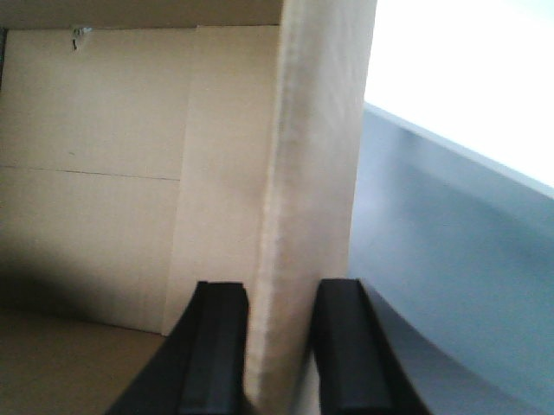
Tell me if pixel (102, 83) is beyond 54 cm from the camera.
nope

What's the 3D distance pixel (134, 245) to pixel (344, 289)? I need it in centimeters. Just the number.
28.6

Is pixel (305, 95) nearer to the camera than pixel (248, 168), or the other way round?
pixel (305, 95)

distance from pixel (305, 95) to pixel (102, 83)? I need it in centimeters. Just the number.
33.1

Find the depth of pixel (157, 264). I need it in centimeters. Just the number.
34.9

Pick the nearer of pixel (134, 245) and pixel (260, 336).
pixel (260, 336)

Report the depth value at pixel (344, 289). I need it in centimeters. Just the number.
10.2

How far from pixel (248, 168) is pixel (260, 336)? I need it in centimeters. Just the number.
25.2

